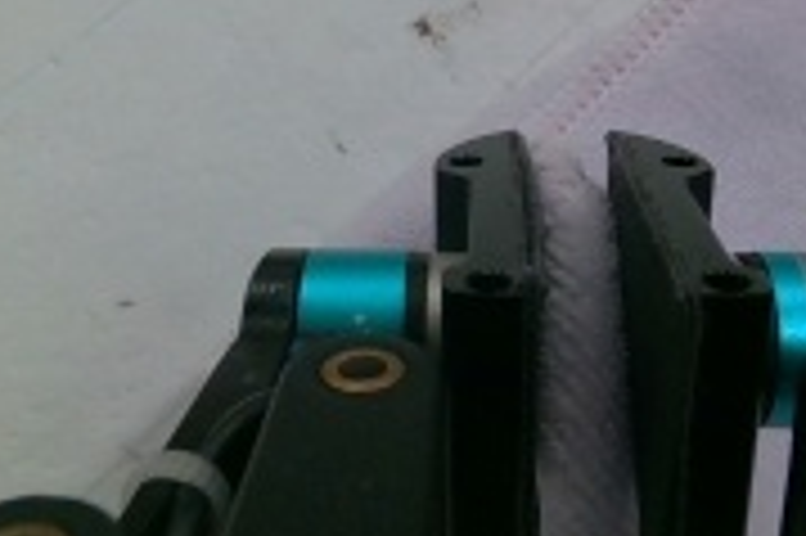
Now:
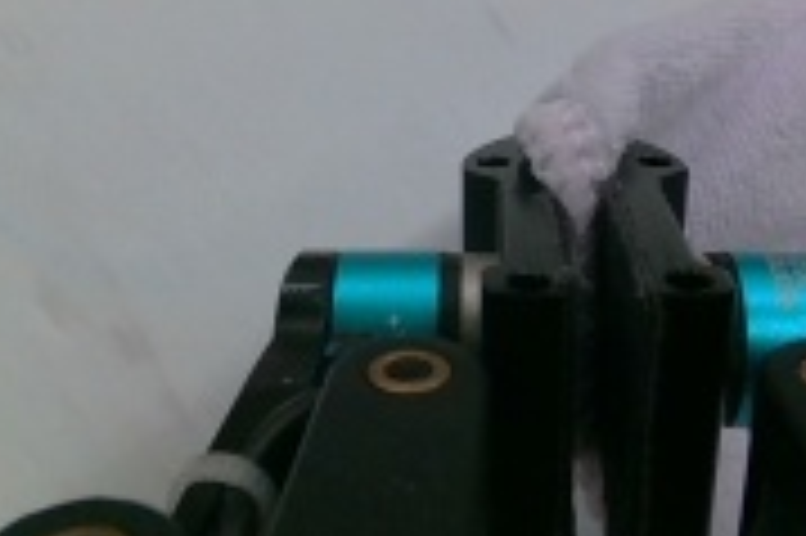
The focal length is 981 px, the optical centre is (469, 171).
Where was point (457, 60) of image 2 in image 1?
[61, 4]
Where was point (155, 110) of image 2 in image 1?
out of view
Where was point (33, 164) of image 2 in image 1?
out of view
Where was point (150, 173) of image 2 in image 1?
out of view
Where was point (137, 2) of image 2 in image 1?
out of view
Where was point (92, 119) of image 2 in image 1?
out of view
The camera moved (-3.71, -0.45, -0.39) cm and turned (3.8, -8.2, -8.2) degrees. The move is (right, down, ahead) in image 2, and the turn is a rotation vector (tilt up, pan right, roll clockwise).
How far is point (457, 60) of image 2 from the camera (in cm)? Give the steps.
Same point in image 1: (61, 4)
Lens distortion: small
With the camera's turn undone = (61, 4) rotated by (-3.8, 8.2, 8.2) degrees = (242, 33)
Parallax in x = 242 − 457 = -215 px
Pixels from centre = 242 − 469 = -227 px
Depth = (focal length × move right − pixels from centre × move ahead) ÷ parallax = (981 × (-3.71) − (-227) × (-0.39)) ÷ (-215) = (-3639.51 − 88.53) ÷ (-215) = -3728.04 ÷ (-215) = 17.3 cm
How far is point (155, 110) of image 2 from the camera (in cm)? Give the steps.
Same point in image 1: out of view, so can't triangulate
Depth ≈ 16.3 cm
